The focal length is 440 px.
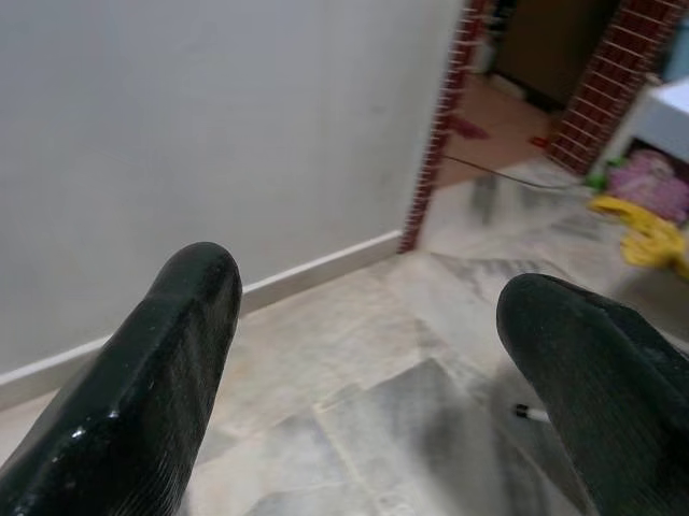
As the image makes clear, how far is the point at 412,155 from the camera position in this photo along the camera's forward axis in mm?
1055

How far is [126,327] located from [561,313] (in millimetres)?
75

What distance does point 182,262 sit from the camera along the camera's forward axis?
0.089 metres

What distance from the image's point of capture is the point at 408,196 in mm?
1151

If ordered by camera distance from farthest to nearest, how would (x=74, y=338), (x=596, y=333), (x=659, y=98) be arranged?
(x=74, y=338) → (x=659, y=98) → (x=596, y=333)

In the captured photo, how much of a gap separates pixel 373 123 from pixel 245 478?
0.755m

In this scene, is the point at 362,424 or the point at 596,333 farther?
the point at 362,424

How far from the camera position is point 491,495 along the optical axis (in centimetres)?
85.7

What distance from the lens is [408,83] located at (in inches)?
35.86

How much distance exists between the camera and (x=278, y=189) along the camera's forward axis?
2.937ft

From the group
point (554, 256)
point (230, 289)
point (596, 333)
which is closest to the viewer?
point (596, 333)

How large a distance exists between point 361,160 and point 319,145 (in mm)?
124

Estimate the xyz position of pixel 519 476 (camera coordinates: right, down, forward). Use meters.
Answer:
(0.349, 0.445, 0.883)

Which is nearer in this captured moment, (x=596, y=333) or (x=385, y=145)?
(x=596, y=333)

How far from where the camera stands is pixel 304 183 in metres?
0.922

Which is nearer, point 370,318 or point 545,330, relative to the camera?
point 545,330

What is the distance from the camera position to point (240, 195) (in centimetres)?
85.5

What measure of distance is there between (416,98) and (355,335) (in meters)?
0.564

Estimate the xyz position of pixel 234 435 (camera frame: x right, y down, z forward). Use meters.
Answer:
(-0.228, 0.359, 0.878)

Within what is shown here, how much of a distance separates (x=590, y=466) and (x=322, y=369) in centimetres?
95.0

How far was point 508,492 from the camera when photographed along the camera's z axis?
862 mm

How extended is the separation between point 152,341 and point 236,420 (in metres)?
0.916

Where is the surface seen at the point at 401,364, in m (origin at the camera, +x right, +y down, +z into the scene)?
(0.125, 0.251, 1.022)
